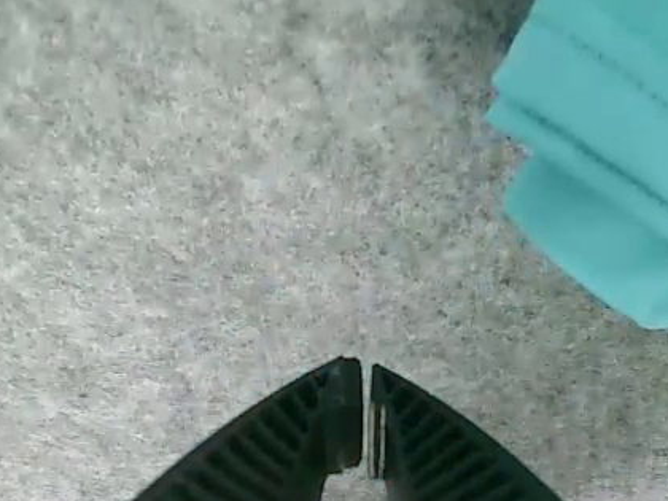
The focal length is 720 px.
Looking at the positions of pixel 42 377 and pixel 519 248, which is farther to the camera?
pixel 42 377

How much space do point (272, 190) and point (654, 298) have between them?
9.1 centimetres

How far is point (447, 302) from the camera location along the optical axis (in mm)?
188

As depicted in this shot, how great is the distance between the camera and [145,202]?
7.14 inches

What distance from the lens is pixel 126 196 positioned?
181 millimetres

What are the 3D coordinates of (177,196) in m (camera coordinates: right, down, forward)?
(-0.038, -0.013, 0.179)

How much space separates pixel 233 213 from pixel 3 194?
0.055 m

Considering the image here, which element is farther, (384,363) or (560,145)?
(384,363)

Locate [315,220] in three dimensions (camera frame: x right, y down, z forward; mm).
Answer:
(-4, -7, 178)

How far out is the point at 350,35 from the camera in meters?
0.150

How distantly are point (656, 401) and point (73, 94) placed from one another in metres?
0.173

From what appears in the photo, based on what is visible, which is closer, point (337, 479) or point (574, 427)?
point (574, 427)

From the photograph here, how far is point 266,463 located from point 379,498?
0.482 ft

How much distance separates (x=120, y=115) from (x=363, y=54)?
0.057 m

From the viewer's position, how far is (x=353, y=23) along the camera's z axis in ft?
0.488

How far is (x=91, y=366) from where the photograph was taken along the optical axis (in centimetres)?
21.7

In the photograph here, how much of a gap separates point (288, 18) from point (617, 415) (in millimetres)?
145

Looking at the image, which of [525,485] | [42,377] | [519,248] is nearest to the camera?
[525,485]

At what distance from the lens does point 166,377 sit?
0.217 metres

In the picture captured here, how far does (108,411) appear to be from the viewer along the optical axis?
0.747 ft

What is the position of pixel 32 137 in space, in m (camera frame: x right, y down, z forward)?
(-0.069, -0.026, 0.175)

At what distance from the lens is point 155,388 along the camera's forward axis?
22.0 cm

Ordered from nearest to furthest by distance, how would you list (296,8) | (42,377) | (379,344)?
1. (296,8)
2. (379,344)
3. (42,377)
